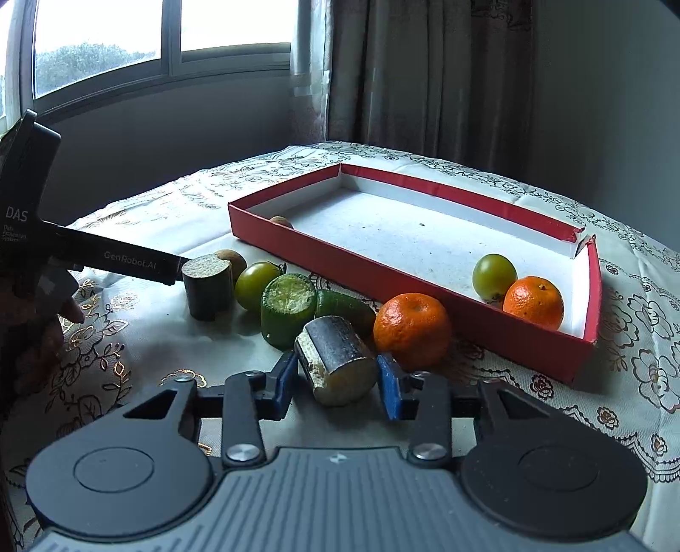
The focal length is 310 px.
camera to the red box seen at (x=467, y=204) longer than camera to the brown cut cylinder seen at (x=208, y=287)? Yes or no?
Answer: Yes.
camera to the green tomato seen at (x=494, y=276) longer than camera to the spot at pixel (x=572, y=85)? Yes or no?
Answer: No.
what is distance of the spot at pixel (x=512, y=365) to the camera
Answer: Depth: 17.0 centimeters.
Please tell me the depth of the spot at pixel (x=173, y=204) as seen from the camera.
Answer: The camera is 39.2 centimeters from the spot at pixel (x=173, y=204).
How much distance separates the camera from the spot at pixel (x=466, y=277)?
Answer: Approximately 24.5 centimeters.
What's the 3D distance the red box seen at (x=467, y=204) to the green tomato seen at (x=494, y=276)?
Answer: roughly 14.7 centimeters
